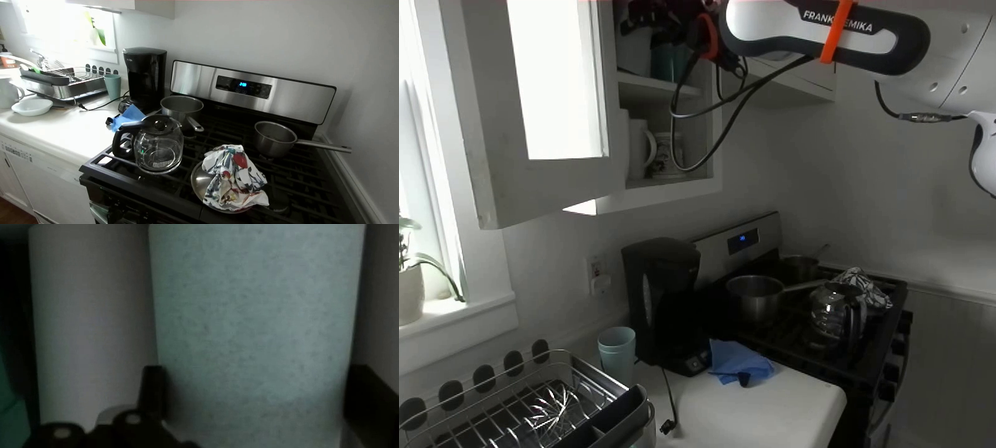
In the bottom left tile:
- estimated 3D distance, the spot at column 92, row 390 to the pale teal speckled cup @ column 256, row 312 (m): 0.09
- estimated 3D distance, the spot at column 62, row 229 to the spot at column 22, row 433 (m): 0.09
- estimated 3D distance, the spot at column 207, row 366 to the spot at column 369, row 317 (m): 0.11
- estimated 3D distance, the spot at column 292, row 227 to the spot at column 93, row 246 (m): 0.09
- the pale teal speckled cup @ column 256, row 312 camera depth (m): 0.13
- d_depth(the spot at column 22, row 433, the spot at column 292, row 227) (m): 0.06
